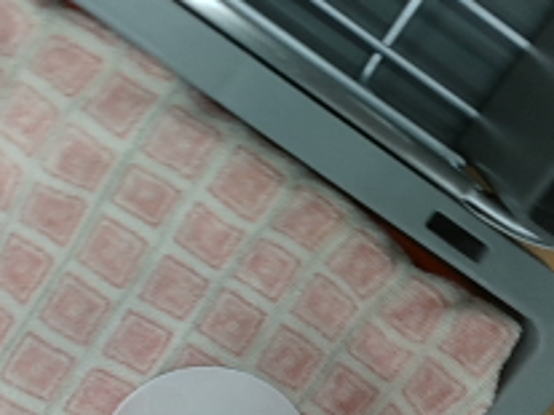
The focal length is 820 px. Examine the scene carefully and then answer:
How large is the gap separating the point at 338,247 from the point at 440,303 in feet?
0.12

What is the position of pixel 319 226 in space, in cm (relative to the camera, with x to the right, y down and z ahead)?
(1.3, 0.6, 25.1)

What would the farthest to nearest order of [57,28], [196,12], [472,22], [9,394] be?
[472,22], [9,394], [57,28], [196,12]

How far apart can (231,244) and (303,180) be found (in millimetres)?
31

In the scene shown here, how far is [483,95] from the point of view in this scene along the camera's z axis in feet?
1.00

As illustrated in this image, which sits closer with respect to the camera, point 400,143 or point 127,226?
point 400,143

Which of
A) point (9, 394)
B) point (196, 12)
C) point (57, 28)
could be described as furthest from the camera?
point (9, 394)

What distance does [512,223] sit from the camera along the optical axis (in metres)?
0.23

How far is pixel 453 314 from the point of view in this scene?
251mm

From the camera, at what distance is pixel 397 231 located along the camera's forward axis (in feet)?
0.83

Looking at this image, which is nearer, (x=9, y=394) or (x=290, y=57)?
(x=290, y=57)

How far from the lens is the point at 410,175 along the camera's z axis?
23.1cm

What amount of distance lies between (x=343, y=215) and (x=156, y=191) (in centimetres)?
5.8

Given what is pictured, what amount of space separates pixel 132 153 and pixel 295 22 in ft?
0.29

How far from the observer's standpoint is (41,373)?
265 mm

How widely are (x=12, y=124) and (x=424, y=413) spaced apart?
154mm

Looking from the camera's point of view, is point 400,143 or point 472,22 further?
point 472,22

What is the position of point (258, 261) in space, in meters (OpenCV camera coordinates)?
(-0.006, 0.017, 0.260)

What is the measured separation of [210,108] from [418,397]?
0.11m

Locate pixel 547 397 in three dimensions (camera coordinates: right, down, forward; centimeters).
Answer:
(8.3, 5.8, 25.2)

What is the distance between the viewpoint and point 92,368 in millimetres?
267

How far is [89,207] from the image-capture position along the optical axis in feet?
0.84

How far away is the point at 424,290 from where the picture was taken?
0.25 m
